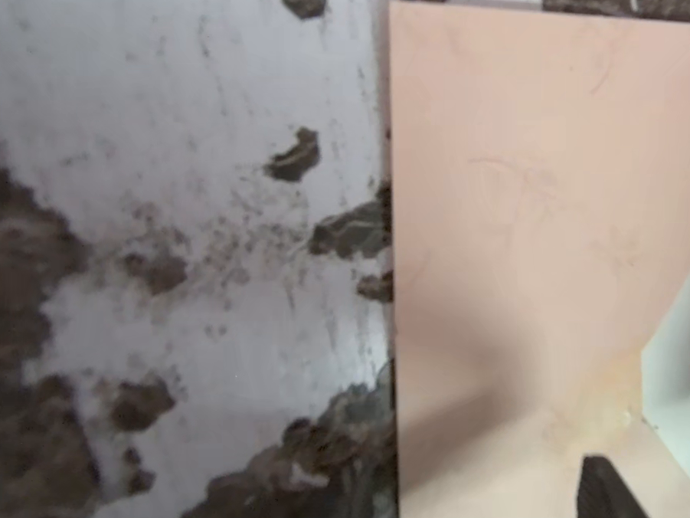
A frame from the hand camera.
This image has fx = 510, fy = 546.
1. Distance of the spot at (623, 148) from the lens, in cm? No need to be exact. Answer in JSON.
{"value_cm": 10}
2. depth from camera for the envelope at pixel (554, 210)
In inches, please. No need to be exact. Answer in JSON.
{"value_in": 4}
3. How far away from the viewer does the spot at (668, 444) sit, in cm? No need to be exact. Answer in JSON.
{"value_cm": 13}
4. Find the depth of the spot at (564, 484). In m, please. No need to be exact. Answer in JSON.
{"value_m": 0.12}
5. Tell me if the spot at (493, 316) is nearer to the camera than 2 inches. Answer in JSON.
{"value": false}
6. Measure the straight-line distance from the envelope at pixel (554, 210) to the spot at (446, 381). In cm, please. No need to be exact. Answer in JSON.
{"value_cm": 4}
